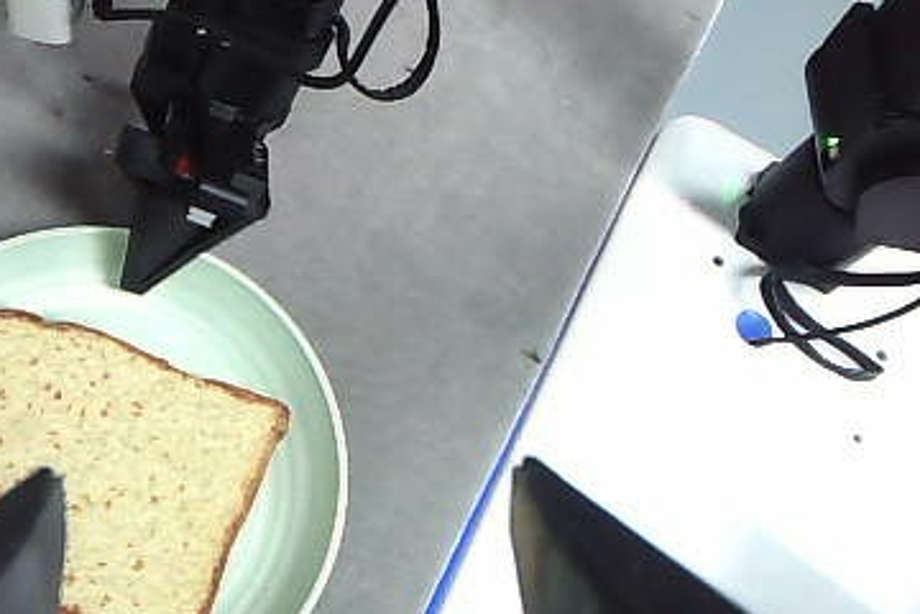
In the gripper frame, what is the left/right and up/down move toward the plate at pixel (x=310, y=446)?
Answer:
Shift 0.7 cm to the right and 18.6 cm down.
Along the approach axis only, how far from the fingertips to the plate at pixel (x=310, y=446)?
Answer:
Looks like 31.1 cm.
